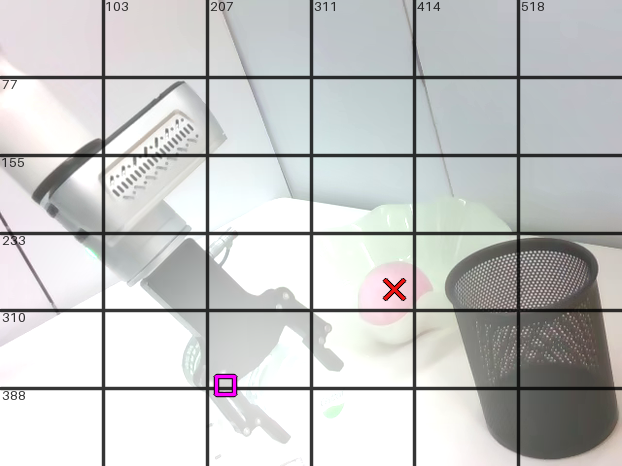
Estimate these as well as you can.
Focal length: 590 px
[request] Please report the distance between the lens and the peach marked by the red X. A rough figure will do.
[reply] ~47 centimetres.
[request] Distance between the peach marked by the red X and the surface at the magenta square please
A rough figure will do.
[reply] ~16 centimetres.
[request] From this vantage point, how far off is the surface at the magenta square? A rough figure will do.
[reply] ~38 centimetres.
